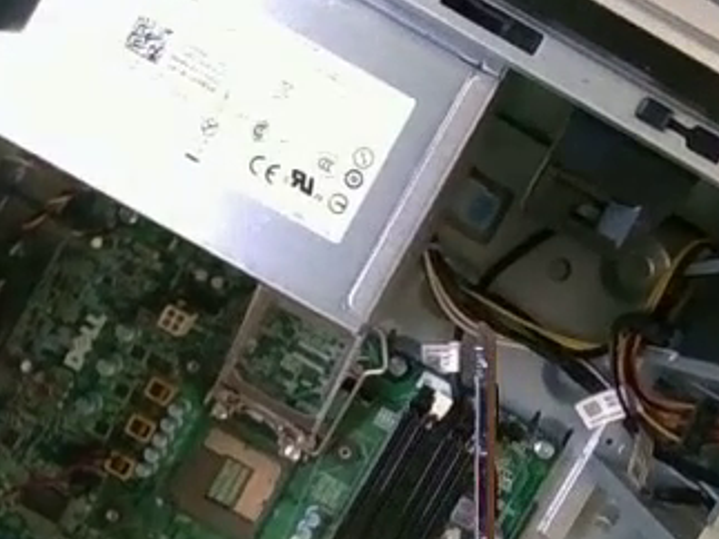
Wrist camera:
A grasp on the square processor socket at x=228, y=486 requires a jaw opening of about 1.7 in.
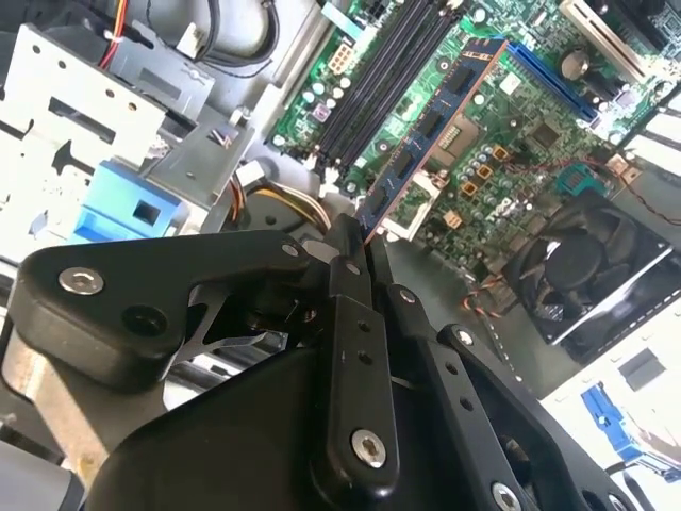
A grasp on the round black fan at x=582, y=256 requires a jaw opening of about 3.5 in.
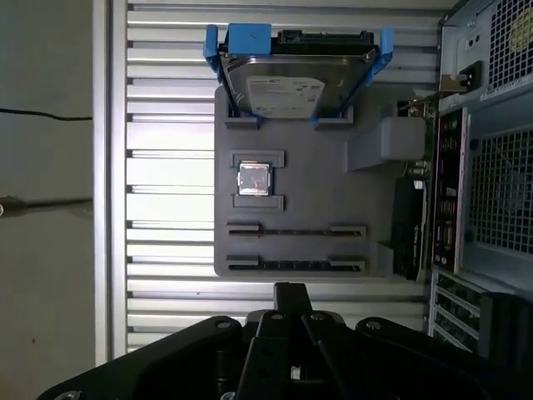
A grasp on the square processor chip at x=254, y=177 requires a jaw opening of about 1.4 in.
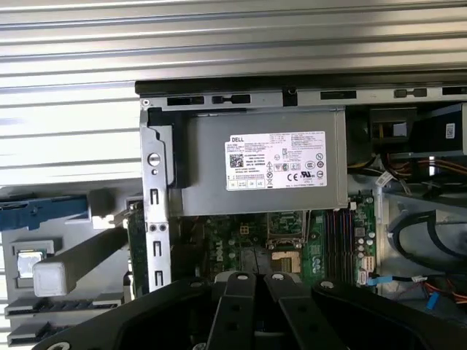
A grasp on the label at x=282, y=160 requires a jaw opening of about 1.7 in.
